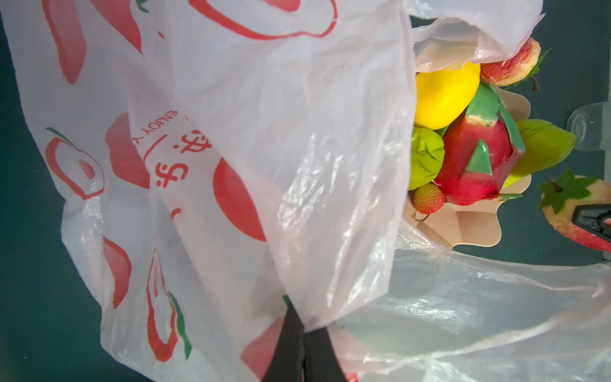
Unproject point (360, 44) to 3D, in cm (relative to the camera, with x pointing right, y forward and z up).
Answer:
(2.0, 6.9, 4.4)

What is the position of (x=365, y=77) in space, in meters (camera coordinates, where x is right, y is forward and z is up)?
(0.021, 0.068, 0.034)

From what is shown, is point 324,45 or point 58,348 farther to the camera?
point 58,348

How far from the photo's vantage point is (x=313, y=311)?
0.078 m

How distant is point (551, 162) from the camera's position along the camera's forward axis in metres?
0.252

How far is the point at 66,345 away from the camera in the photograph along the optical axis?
209 mm

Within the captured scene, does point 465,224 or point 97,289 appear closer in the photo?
point 97,289

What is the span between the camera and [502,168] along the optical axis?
24.5 cm

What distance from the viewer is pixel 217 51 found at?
0.079 metres

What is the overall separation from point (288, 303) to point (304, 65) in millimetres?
84

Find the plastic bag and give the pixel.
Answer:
[330, 204]

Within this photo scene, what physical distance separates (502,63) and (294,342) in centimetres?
30.9

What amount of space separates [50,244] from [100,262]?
0.188 ft

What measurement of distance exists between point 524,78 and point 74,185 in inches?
17.34

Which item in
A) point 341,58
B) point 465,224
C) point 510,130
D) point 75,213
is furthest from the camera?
point 465,224

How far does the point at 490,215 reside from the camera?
12.20 inches

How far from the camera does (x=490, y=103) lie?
243mm

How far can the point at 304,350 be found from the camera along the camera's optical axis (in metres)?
0.071
